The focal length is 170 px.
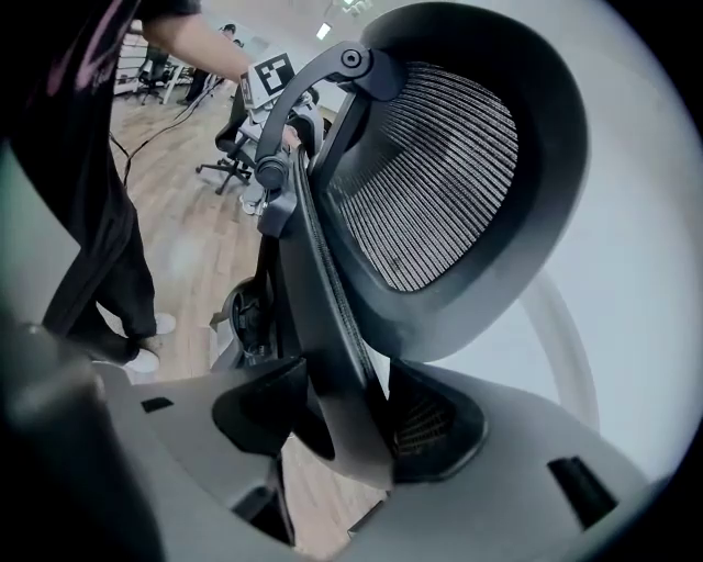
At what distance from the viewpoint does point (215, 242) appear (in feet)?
3.420

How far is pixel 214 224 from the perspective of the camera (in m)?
1.094

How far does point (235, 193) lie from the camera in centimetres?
142.0

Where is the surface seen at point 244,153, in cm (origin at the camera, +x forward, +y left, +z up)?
(118.0, 102.5, 119.2)

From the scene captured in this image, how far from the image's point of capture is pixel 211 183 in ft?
3.994

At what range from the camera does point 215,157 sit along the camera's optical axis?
1392 mm

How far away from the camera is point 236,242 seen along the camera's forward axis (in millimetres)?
1193

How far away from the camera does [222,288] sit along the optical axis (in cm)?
93.7

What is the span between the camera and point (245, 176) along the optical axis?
4.981 feet

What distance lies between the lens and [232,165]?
1364mm
